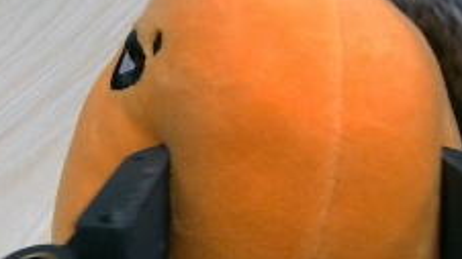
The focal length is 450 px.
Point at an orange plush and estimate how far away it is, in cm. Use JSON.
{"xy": [285, 90], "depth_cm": 7.9}
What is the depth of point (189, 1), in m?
0.089
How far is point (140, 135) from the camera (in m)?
0.095
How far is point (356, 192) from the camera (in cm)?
7.8
